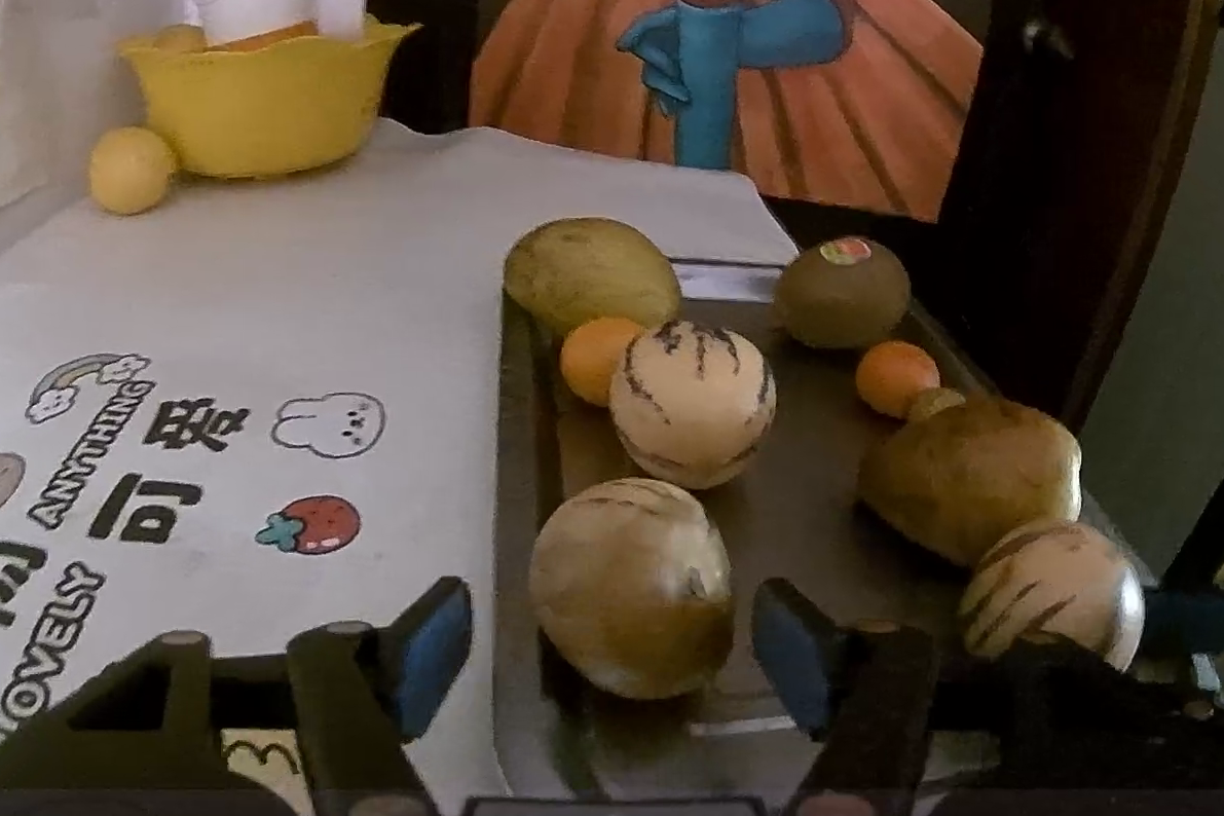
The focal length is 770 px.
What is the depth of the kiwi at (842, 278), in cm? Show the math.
True size: about 4.8 cm
Edge pixels: (842, 238), (842, 348)
Apparent size = 348 - 238 = 110 px
Depth = focal length * true size / apparent size = 770 * 4.8 / 110 = 33.6 cm
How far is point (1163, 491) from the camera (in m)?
0.655
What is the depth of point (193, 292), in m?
0.324
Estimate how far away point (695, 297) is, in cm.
37.1
